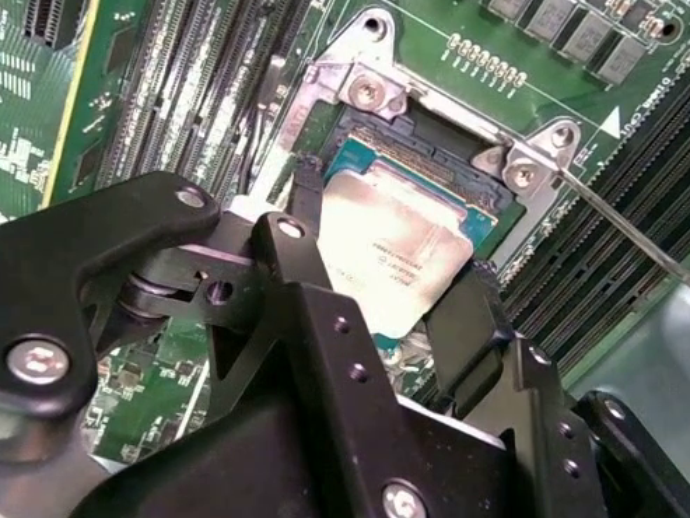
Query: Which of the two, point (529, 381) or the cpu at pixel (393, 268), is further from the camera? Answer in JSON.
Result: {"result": "cpu at pixel (393, 268)"}
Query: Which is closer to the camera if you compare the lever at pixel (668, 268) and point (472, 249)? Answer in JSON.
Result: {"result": "lever at pixel (668, 268)"}
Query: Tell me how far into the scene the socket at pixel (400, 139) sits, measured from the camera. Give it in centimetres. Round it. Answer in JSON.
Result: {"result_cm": 14}
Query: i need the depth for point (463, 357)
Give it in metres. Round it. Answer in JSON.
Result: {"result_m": 0.13}
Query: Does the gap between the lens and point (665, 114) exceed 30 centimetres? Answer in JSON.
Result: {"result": false}
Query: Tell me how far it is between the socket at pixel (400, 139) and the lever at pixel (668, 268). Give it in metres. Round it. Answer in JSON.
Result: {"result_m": 0.07}
